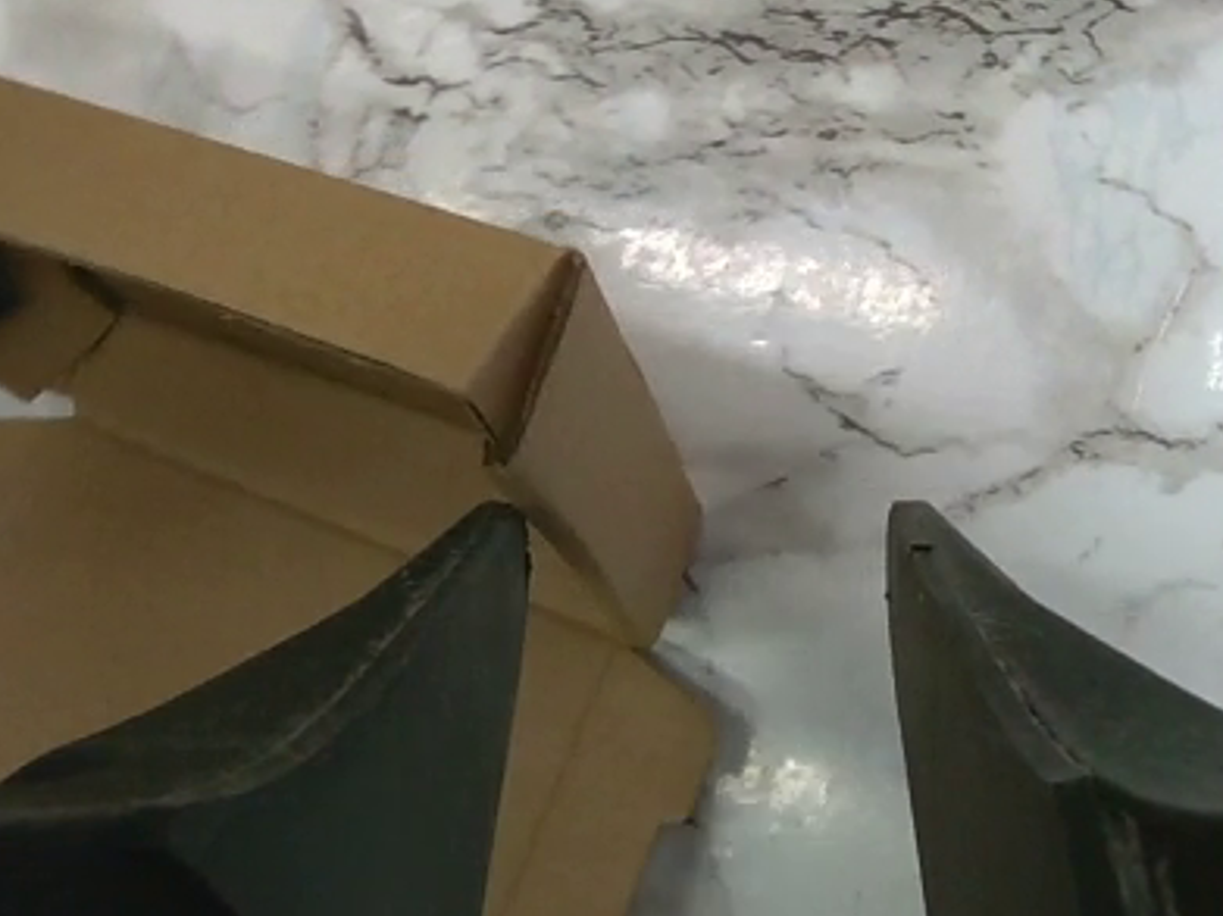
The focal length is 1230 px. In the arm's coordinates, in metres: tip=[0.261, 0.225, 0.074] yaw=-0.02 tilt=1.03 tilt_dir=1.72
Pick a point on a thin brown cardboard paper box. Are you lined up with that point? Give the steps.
Thin brown cardboard paper box: pixel (401, 351)
Where the gripper would land, going straight down: (810, 534)
Gap right in the picture ≈ -0.025 m
Gap up in the picture ≈ 0.019 m
Picture right, in the arm's axes = (cos(yaw), sin(yaw)) = (cos(-0.02), sin(-0.02)) = (1.000, -0.020)
Picture up, in the arm's axes = (-sin(yaw), cos(yaw)) = (0.020, 1.000)
Move = gap right * picture right + gap up * picture up = -0.025 * (1.000, -0.020) + 0.019 * (0.020, 1.000) = (-0.025, 0.019) m
Goal = tip + move = (0.261, 0.225) + (-0.025, 0.019) = (0.236, 0.244) m
Length of the move = sqrt((-0.025)^2 + 0.019^2) = 0.031 m
Lined up (within 0.02 m)? 0.031 >= 0.02, so no
